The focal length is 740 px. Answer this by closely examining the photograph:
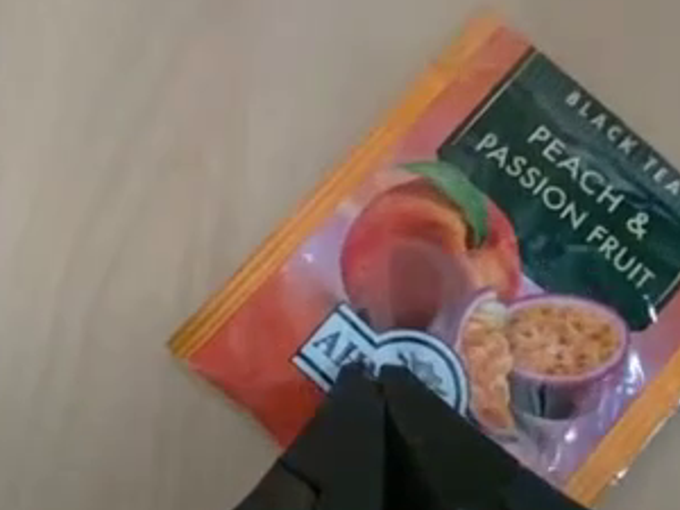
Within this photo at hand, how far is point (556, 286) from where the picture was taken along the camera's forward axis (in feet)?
0.38

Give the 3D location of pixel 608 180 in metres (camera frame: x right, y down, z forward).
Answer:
(0.043, -0.012, 0.122)

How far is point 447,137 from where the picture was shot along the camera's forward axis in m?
0.12

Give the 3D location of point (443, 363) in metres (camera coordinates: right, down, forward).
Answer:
(0.015, 0.016, 0.109)

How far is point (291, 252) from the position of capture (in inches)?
4.63

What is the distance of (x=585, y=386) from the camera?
112 mm

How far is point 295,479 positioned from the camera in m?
0.07

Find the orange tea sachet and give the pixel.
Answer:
(493, 266)

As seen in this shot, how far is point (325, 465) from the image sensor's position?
7.6 centimetres

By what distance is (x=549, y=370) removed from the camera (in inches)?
4.36

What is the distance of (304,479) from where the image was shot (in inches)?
2.85

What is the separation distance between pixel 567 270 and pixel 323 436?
53mm
